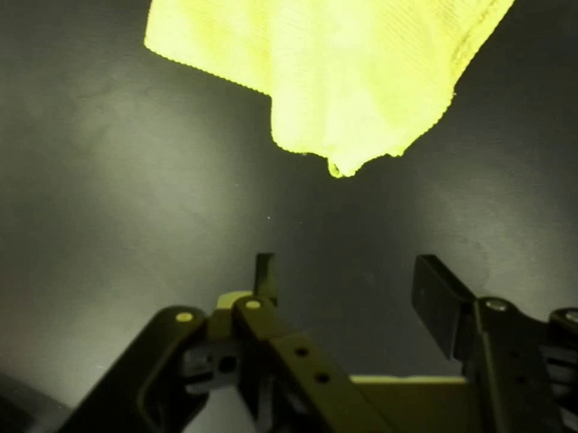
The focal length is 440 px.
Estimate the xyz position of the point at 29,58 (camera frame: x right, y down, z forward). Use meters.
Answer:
(-0.144, -0.088, 0.239)

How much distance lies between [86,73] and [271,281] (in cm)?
17.4

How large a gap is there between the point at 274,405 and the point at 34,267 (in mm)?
305

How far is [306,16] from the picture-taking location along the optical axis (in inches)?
7.46

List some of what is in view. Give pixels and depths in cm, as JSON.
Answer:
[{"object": "towel", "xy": [336, 66], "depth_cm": 19.7}]

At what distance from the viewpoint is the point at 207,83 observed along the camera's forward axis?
0.23 m

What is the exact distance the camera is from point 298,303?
0.30 metres

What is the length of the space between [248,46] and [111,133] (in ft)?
0.34

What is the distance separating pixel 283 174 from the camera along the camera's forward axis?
0.826ft

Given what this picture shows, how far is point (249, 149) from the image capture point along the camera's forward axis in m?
0.25

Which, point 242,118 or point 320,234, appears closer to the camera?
point 242,118

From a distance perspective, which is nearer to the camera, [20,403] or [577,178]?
[577,178]

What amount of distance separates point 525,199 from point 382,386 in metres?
0.18

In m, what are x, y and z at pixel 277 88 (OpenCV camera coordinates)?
(-0.006, -0.059, 0.204)

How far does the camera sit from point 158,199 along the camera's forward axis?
278mm

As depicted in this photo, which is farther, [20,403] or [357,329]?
[20,403]

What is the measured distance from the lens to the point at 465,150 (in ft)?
0.75

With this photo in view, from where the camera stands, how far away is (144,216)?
28.7 cm
